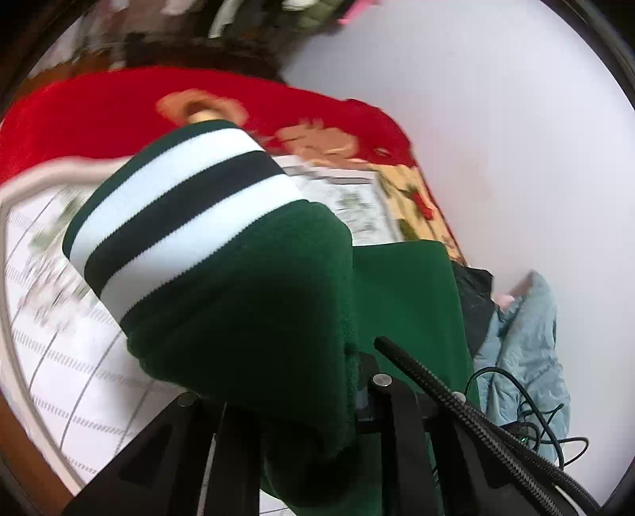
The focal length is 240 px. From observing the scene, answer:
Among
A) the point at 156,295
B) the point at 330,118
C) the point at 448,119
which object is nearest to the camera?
the point at 156,295

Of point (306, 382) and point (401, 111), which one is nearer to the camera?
point (306, 382)

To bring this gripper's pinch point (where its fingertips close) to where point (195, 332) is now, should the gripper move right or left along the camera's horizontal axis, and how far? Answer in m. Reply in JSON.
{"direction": "left", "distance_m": 0.036}

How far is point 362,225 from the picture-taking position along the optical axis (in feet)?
1.75

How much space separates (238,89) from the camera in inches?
15.28

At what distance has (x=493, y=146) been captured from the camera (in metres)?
0.80

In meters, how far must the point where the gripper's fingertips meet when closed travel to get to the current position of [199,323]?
0.08

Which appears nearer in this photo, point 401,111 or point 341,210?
point 341,210

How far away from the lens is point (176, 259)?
0.199 ft

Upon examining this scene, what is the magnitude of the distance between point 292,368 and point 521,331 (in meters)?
1.06

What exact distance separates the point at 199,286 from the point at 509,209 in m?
1.23

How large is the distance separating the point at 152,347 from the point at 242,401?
0.03m

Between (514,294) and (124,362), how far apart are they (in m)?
1.39

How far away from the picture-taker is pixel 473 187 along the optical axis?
0.93 m

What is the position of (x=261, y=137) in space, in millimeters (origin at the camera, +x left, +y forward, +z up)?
(112, 401, 246)

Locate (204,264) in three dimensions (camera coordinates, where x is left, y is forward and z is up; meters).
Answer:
(0.033, 0.064, 0.002)

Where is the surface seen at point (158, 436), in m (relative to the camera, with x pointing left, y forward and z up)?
(0.049, 0.048, -0.050)

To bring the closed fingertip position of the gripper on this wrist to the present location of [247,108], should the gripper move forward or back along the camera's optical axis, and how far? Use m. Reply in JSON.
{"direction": "forward", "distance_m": 0.263}

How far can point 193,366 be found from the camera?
6.2 centimetres

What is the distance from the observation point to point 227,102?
35.9 centimetres

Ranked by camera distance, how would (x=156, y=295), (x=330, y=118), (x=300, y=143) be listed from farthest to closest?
(x=330, y=118), (x=300, y=143), (x=156, y=295)

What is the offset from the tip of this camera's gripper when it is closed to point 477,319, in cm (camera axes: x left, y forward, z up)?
(-42.2, 42.9, -10.0)

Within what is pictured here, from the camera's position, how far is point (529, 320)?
2.392 ft

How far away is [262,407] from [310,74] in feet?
5.44

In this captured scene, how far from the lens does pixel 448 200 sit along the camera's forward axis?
3.360 ft

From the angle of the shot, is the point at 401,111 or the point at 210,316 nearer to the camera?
the point at 210,316

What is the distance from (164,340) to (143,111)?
0.39m
